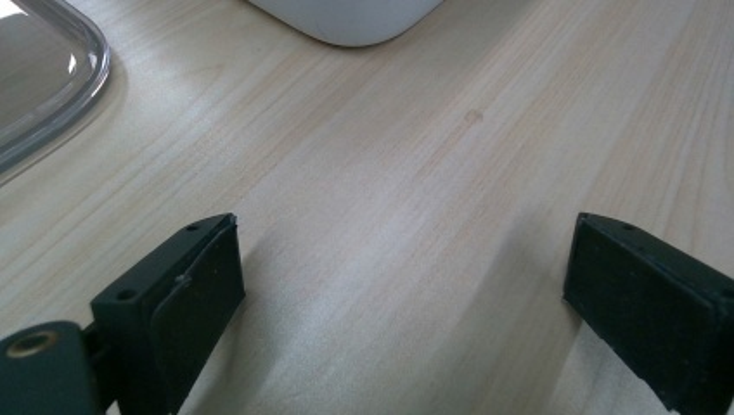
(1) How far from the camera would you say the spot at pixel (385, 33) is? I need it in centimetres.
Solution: 13.9 cm.
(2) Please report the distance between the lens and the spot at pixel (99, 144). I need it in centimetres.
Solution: 12.4 cm.
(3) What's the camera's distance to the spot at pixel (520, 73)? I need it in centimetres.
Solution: 13.9 cm.
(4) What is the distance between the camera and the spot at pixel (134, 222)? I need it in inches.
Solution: 4.3 in.
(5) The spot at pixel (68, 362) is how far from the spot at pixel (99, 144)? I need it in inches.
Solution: 3.9 in.
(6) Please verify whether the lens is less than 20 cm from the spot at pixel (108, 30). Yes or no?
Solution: Yes.
